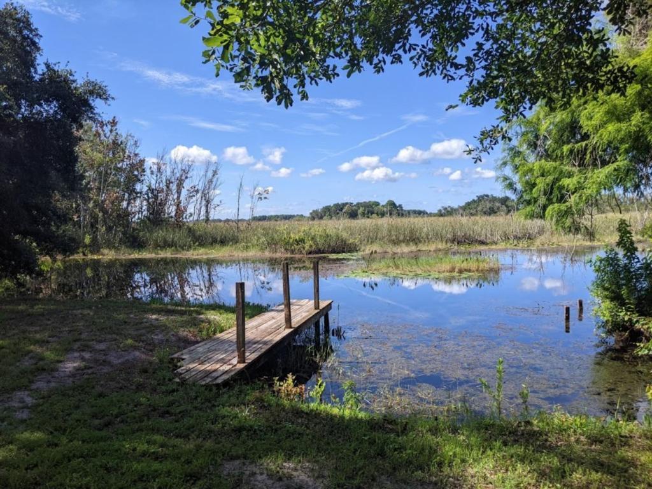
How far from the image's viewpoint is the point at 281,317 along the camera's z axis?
809 centimetres

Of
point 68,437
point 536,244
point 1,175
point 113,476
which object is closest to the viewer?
point 113,476

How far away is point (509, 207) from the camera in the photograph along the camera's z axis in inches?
1868

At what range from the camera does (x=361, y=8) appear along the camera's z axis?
11.7 feet

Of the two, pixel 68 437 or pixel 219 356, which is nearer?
pixel 68 437

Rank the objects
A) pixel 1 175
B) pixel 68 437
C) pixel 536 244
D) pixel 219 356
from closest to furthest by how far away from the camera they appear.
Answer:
1. pixel 68 437
2. pixel 219 356
3. pixel 1 175
4. pixel 536 244

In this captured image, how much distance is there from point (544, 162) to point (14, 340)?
13.8 metres

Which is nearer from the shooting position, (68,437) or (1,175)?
(68,437)

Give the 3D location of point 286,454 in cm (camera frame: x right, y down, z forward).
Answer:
(-30, 161, 328)

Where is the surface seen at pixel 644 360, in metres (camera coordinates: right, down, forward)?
(4.82, 1.76, 6.49)

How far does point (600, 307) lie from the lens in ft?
24.9

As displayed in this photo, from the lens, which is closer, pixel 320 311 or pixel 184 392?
pixel 184 392

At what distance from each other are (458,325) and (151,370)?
6.04 metres

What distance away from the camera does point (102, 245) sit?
22672 mm

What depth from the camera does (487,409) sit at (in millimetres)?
4844

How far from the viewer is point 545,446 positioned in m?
3.45

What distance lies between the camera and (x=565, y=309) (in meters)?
9.12

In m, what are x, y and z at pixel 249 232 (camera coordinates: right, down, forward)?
(-4.63, -0.71, 25.88)

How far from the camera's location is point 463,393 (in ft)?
17.5

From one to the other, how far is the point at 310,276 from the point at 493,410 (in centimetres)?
1144

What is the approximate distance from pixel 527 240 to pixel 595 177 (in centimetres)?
1819

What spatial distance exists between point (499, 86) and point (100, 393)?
499 centimetres

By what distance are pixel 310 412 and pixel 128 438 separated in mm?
1643
